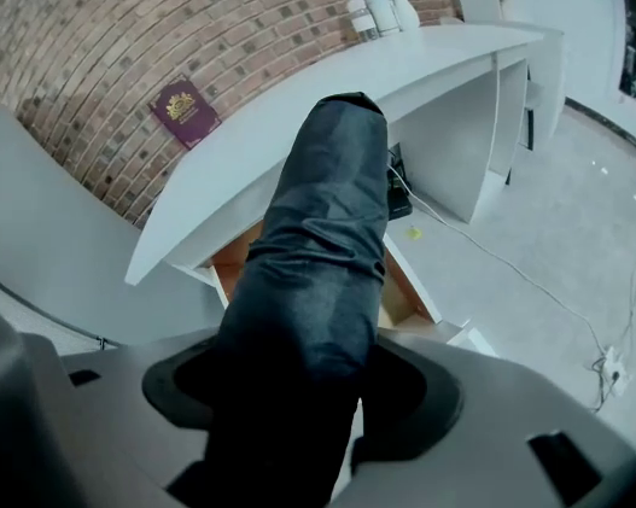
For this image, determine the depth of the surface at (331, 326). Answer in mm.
The depth is 77 millimeters.
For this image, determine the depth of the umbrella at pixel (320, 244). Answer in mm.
The depth is 86 millimeters.
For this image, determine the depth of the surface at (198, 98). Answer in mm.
The depth is 387 millimeters.
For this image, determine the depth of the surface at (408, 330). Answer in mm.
The depth is 296 millimeters.
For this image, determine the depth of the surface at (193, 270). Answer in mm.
The depth is 277 millimeters.
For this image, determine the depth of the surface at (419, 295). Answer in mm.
The depth is 252 millimeters.
